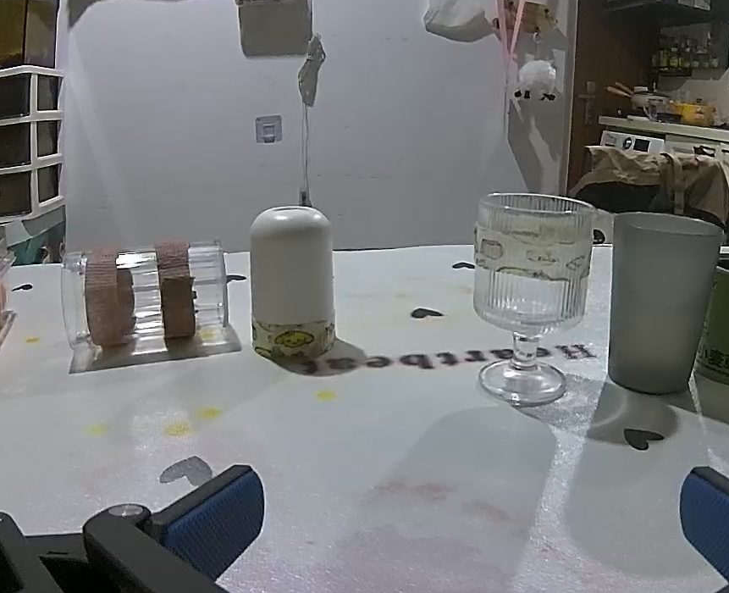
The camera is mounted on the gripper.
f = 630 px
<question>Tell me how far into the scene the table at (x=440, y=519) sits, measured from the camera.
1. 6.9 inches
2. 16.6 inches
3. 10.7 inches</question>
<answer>3</answer>
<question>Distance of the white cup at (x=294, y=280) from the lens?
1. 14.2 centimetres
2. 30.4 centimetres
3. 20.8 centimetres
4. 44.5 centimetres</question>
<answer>4</answer>
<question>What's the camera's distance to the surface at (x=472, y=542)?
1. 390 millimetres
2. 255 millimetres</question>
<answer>2</answer>
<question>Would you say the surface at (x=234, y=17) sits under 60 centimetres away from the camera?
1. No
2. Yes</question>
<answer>1</answer>
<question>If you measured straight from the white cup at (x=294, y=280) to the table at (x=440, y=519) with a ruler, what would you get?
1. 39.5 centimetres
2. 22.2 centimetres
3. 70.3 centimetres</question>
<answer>2</answer>
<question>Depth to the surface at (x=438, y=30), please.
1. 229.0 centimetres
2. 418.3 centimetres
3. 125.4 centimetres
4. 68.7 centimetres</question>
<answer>3</answer>
